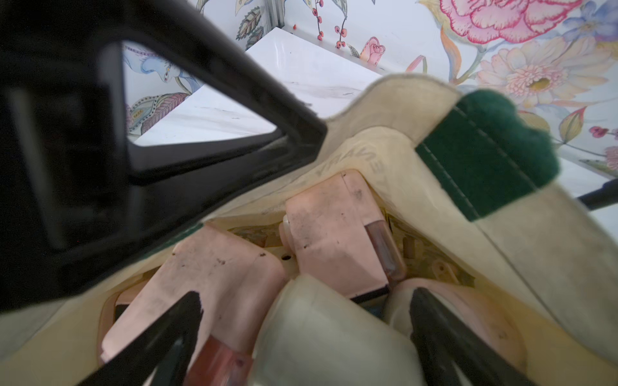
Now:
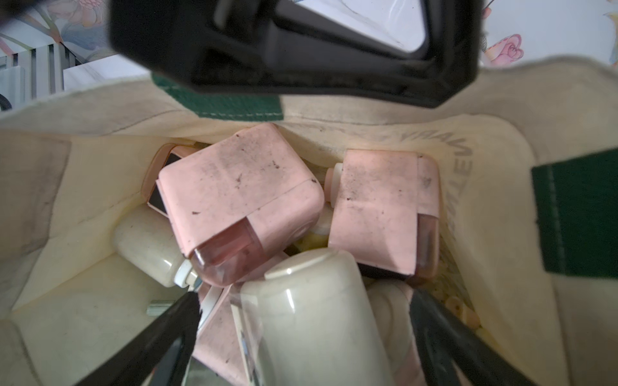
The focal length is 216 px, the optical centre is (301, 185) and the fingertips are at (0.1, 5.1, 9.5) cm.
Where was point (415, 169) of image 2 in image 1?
[345, 188]
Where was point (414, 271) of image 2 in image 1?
[387, 280]
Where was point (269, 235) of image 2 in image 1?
[242, 337]
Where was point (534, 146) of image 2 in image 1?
[405, 133]
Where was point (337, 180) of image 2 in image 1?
[289, 233]
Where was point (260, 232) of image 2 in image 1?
[232, 341]
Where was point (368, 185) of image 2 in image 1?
[315, 223]
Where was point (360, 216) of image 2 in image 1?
[322, 257]
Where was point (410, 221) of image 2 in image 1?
[362, 236]
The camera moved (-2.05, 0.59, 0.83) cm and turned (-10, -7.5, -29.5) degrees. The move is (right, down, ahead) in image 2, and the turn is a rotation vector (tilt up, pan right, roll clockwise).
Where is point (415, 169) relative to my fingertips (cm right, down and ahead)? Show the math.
Match in image 1: (345, 188)
Lens distortion: small
With the camera's turn undone = (345, 188) rotated by (10, 7.5, 29.5) degrees = (377, 181)
Shift in x = 377 − 415 = -38 px
Pixels from centre = 377 − 301 = 76 px
Depth = (focal length × move right − pixels from centre × move ahead) ÷ shift = (216 × (-2.05) − 76 × 0.83) ÷ (-38) = (-442.8 − 63.08) ÷ (-38) = -505.88 ÷ (-38) = 13.3 cm
Right of the camera = (x − centre x) × depth ÷ focal length = (415 − 301) × 13.3 ÷ 216 = 7.0 cm
Down from the camera = (y − centre y) × depth ÷ focal length = (169 − 185) × 13.3 ÷ 216 = -1.0 cm
Offset = (right, down, depth) − fingertips = (7.0, -1.0, 13.3) − (0.1, 5.1, 9.5) = (6.9, -6.1, 3.8) cm
Between the fingers? no
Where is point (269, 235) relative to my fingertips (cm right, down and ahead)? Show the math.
Match in image 1: (242, 337)
Lens distortion: small, but non-square pixels can throw off triangulation
Estimated depth ≈ 10.7 cm
Right of the camera ≈ -1.6 cm
Down from the camera ≈ 2.3 cm
Offset = (right, down, depth) − fingertips = (-1.6, 2.3, 10.7) − (0.1, 5.1, 9.5) = (-1.7, -2.8, 1.2) cm
Between the fingers? no
